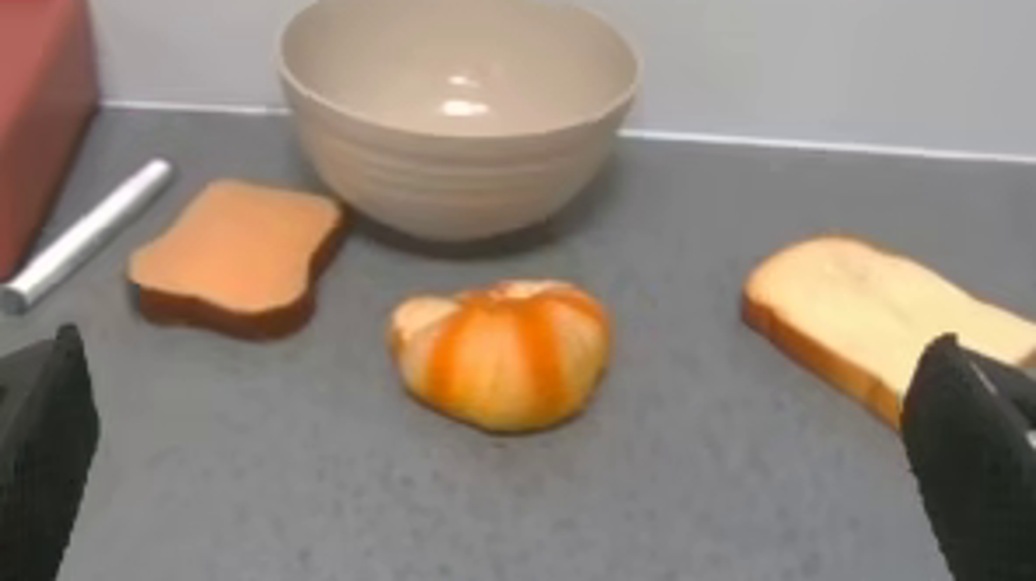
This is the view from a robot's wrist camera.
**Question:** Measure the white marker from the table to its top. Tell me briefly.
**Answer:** As it sits, the white marker is 0.016 meters tall.

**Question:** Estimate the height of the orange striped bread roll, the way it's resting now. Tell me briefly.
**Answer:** The orange striped bread roll stands 0.046 meters high.

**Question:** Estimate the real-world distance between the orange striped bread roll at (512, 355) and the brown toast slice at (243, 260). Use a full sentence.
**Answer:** A straight line from the orange striped bread roll at (512, 355) to the brown toast slice at (243, 260) would be 0.162 meters long.

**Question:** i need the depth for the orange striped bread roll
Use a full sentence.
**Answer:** The orange striped bread roll is at a depth of 0.508 meters.

